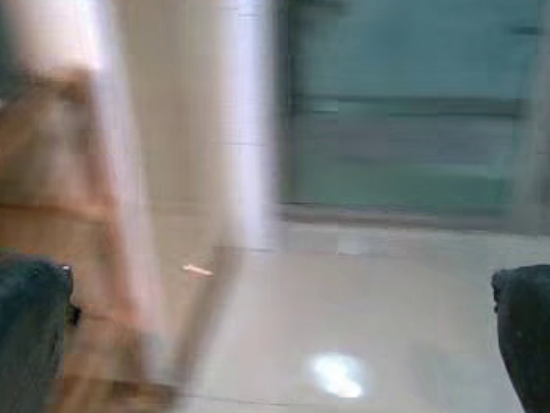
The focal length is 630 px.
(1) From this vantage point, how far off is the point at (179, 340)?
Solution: 101.9 cm
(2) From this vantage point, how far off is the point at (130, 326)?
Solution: 88.8 cm
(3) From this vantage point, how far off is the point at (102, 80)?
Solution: 72.8 cm
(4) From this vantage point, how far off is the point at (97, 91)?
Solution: 73.3 cm
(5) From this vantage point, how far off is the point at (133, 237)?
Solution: 84.2 cm
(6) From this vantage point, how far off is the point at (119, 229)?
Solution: 82.4 cm
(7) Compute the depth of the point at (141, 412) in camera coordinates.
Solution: 95.0 cm
